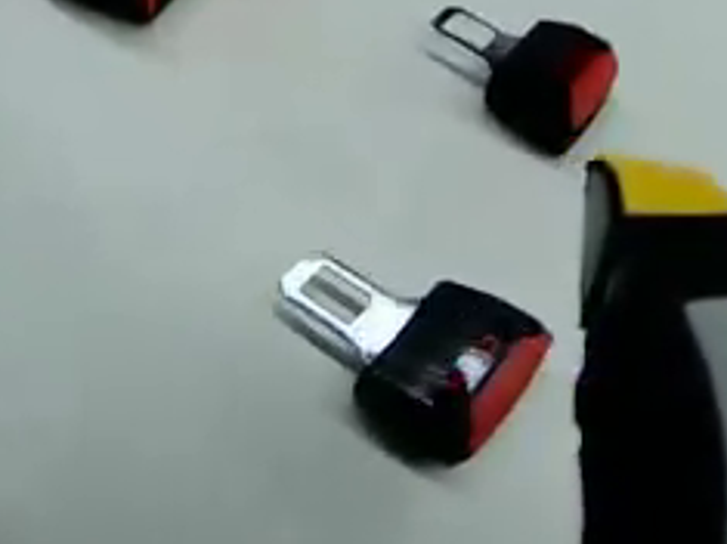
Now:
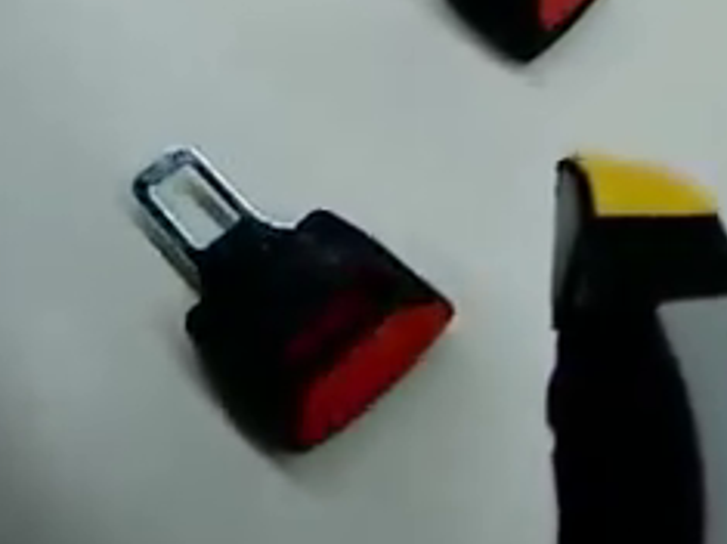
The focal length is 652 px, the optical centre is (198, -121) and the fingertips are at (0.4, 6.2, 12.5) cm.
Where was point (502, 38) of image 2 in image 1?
[540, 140]
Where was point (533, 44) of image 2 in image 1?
[564, 142]
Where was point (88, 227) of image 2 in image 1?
[236, 323]
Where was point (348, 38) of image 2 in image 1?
[418, 152]
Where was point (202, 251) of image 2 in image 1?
[346, 328]
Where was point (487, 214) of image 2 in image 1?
[549, 271]
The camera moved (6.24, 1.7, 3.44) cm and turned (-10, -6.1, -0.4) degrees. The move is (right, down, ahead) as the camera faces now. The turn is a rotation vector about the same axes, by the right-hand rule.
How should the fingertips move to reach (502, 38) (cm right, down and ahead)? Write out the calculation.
Same point in image 1: (540, 140)
Lens distortion: too large to triangulate
Estimated depth ≈ 18.4 cm
Right of the camera ≈ 9.5 cm
Down from the camera ≈ 5.0 cm
From the fingertips = (right, down, depth) - fingertips = (9.5, 5.0, 18.4) - (0.4, 6.2, 12.5) = (9.1, -1.2, 5.9) cm
Between the fingers? no
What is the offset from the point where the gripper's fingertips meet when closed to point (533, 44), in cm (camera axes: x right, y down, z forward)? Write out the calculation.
Same point in image 1: (564, 142)
Lens distortion: too large to triangulate
Estimated depth ≈ 17.4 cm
Right of the camera ≈ 10.1 cm
Down from the camera ≈ 5.0 cm
From the fingertips = (right, down, depth) - fingertips = (10.1, 5.0, 17.4) - (0.4, 6.2, 12.5) = (9.7, -1.2, 4.9) cm
Between the fingers? no
